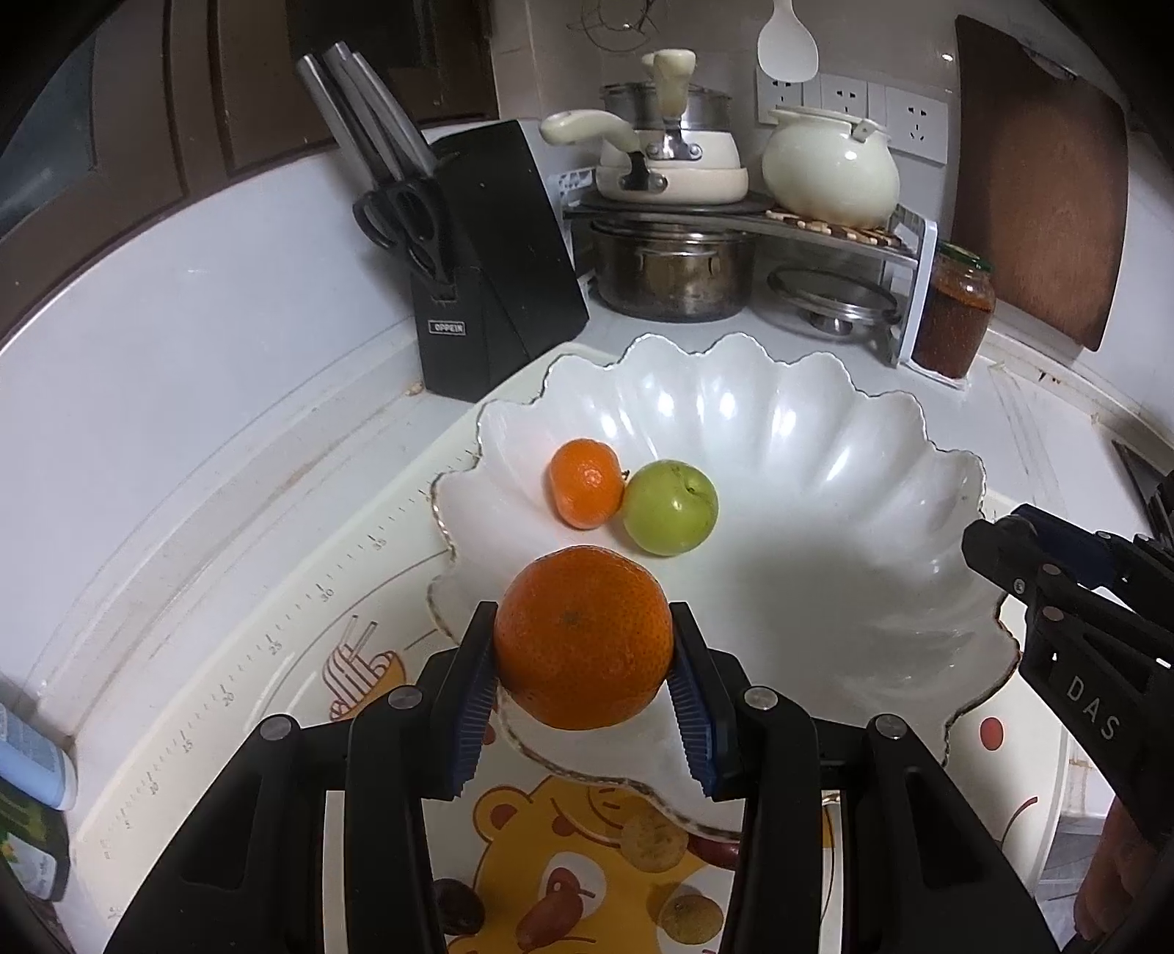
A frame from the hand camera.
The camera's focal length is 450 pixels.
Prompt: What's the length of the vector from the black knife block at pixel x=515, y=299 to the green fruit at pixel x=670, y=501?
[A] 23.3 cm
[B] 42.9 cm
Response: A

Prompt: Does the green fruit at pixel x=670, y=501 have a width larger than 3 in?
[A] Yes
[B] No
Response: B

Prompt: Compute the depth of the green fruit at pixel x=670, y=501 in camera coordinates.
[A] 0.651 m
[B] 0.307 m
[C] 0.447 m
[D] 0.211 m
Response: D

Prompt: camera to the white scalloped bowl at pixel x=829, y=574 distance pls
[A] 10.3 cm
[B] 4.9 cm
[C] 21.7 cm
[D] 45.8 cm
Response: C

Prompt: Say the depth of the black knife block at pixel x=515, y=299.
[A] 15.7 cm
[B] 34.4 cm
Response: B

